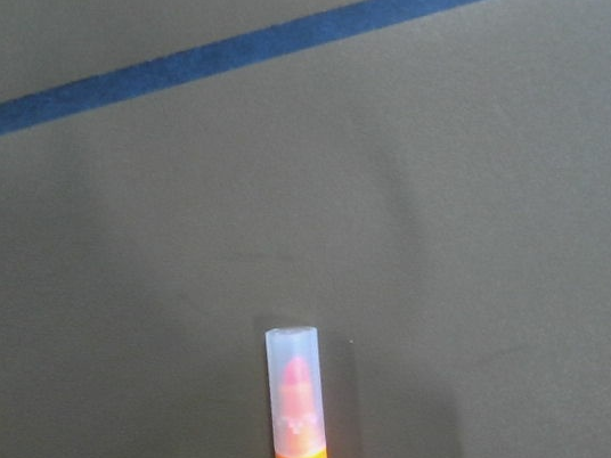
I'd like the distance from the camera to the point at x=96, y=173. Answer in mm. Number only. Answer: 172
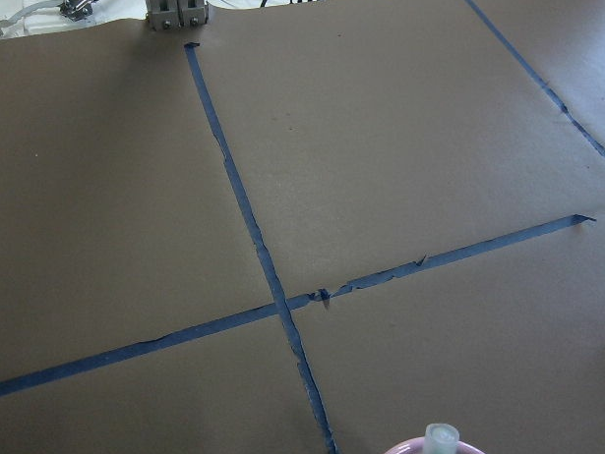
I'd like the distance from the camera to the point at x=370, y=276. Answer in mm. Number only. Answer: 391
